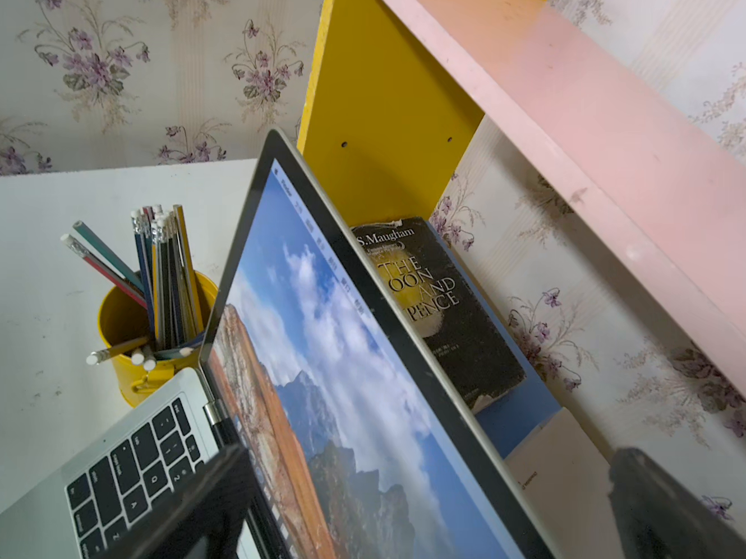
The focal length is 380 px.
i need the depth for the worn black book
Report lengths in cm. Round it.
40 cm.

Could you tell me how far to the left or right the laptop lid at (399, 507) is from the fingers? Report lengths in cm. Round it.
Left by 1 cm.

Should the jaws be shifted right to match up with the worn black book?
Yes.

